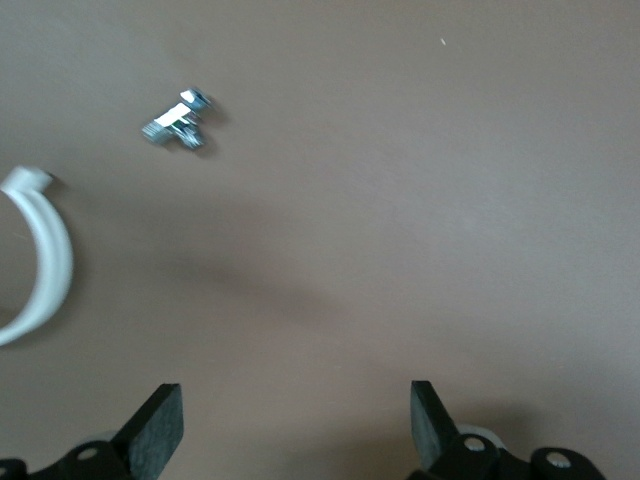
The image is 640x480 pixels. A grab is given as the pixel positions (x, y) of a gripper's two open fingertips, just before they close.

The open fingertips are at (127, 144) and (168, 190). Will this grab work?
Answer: No

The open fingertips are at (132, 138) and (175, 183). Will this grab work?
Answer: No

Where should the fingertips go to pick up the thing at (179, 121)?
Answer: [[163, 106], [207, 150]]

